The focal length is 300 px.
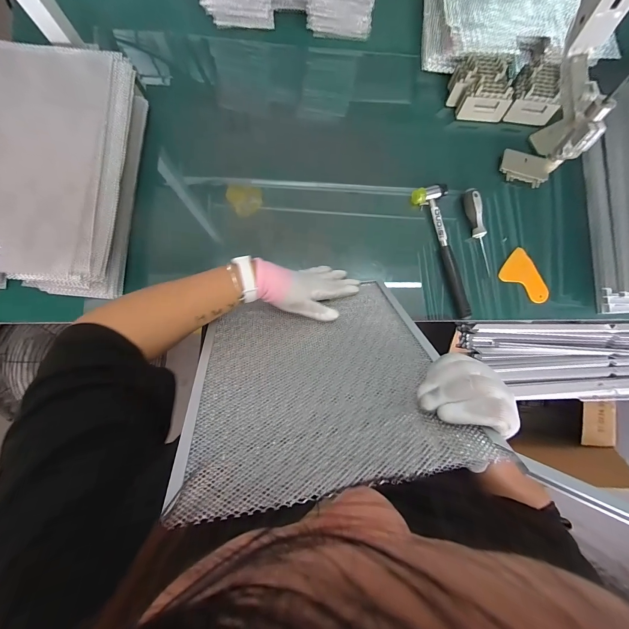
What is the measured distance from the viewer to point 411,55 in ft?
1.861

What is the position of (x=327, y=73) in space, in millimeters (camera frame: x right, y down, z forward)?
(26, -498, 612)

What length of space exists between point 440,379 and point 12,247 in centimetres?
57.4

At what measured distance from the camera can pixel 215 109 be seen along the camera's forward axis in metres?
0.829

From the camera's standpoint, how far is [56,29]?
423 millimetres

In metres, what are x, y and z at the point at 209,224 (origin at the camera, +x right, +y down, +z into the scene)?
(-0.362, -0.311, 1.023)

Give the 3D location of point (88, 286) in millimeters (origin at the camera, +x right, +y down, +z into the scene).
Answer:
(-324, -39, 424)

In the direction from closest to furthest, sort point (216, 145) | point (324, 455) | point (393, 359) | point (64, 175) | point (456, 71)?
point (324, 455) < point (393, 359) < point (64, 175) < point (456, 71) < point (216, 145)

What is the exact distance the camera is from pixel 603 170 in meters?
0.523

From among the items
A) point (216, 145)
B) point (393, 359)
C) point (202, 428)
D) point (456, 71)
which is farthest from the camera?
point (216, 145)

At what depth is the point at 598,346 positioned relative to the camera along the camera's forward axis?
0.697 metres

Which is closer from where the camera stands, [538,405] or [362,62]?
[362,62]

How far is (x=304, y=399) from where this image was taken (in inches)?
12.17

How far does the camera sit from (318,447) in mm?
263

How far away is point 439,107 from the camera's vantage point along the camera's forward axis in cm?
58.9

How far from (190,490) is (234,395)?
0.326 feet

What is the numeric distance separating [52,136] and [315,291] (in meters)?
0.449

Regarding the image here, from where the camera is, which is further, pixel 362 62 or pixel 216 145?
pixel 216 145

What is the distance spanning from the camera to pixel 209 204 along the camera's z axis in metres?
0.973

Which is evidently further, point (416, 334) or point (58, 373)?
point (416, 334)

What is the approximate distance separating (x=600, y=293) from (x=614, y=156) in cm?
23.3

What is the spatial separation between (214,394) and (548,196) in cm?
75.2

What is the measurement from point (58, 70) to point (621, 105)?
88.4cm
